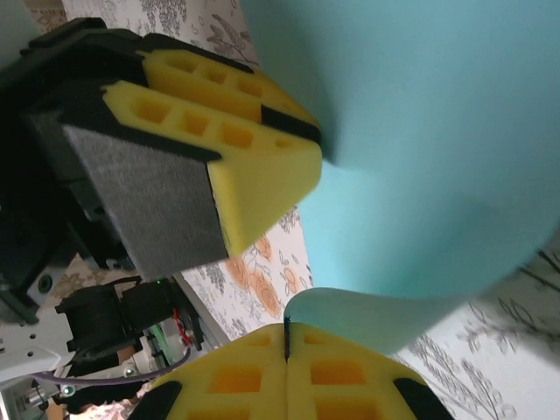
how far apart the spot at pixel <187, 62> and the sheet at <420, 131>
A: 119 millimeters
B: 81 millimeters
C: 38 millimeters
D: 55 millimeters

B: 81 millimeters

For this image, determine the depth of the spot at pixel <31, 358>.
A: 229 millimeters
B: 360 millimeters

B: 360 millimeters

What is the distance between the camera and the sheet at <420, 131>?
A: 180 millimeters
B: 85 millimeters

B: 85 millimeters

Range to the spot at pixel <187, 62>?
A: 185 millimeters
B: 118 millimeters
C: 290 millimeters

B: 118 millimeters

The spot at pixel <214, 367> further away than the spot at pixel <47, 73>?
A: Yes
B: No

B: No

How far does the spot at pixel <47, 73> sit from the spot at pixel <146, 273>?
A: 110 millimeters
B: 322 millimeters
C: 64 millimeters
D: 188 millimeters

C: 64 millimeters

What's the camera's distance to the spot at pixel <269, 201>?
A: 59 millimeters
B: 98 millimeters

B: 98 millimeters

